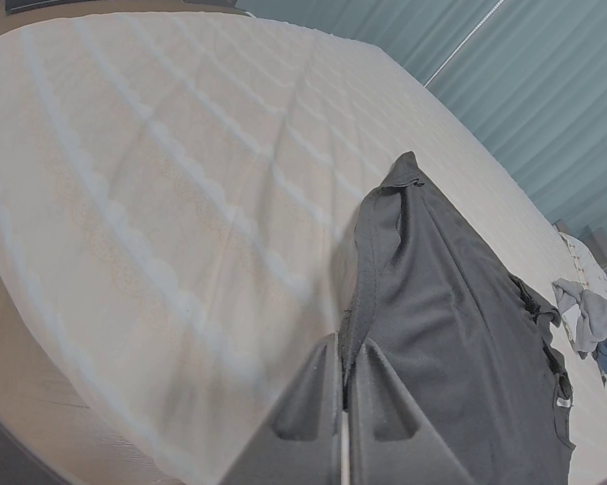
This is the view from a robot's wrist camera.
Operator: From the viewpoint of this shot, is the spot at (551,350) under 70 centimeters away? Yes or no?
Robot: Yes
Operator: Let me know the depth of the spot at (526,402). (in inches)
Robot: 9.2
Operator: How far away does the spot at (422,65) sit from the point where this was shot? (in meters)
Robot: 1.187
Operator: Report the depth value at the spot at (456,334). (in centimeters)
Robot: 24.5
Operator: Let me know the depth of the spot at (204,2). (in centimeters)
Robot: 138.6
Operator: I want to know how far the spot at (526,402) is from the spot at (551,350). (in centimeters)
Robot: 18.3
